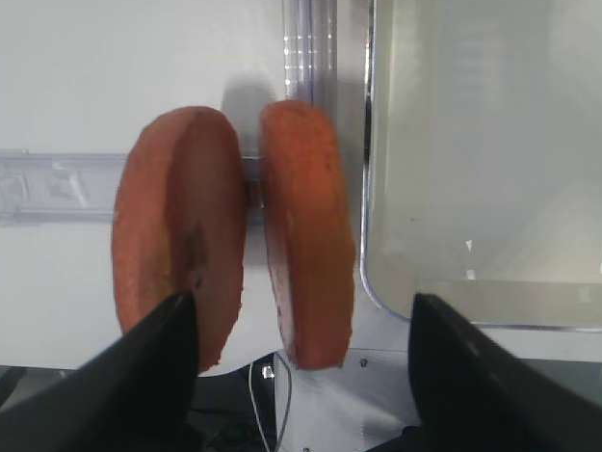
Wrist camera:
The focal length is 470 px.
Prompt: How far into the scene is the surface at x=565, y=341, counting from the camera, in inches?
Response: roughly 9.4 in

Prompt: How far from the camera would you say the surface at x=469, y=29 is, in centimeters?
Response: roughly 18.7 cm

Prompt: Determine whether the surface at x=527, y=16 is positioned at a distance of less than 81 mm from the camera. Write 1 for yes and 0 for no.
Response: 0

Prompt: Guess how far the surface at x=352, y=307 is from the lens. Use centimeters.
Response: roughly 13.7 cm

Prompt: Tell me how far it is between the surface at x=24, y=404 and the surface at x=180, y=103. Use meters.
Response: roughly 0.162 m

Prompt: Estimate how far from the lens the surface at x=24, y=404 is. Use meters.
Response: roughly 0.073 m

